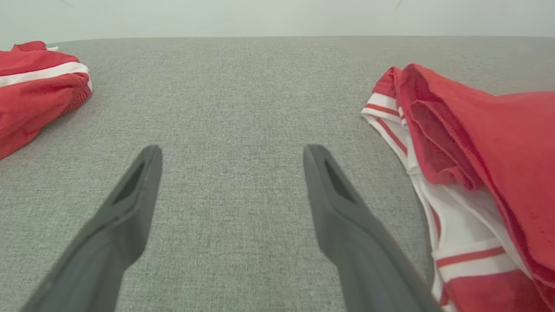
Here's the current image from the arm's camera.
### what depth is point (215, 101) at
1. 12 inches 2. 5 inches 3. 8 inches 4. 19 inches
1

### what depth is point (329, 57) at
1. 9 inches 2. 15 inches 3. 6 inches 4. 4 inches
2

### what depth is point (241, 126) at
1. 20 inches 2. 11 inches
2

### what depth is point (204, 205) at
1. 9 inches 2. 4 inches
1

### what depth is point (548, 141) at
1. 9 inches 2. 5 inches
1

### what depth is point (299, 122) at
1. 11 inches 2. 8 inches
1

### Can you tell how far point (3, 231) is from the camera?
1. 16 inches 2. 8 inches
2

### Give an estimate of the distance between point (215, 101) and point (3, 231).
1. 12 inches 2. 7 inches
2

